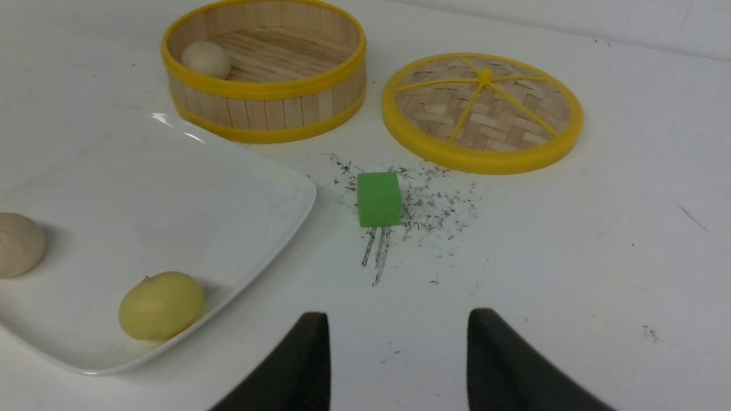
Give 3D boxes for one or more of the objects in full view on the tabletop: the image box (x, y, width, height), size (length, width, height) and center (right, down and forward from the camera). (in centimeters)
1. green block: [358, 172, 43, 55], [3.7, 3.2, 3.5], [1.1, -0.4, 45.3] cm

